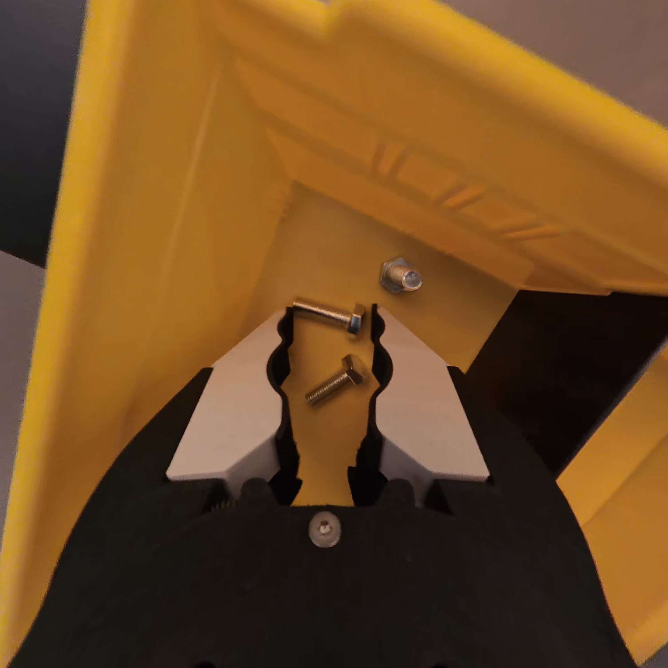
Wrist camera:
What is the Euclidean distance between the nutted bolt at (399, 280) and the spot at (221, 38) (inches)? 3.5 in
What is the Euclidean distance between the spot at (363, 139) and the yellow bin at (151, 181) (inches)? 2.1 in
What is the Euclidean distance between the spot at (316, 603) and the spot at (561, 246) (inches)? 4.3 in
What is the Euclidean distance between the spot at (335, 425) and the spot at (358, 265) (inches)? 3.8 in
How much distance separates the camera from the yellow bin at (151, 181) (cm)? 6.1 cm
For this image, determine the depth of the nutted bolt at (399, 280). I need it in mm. 120 mm
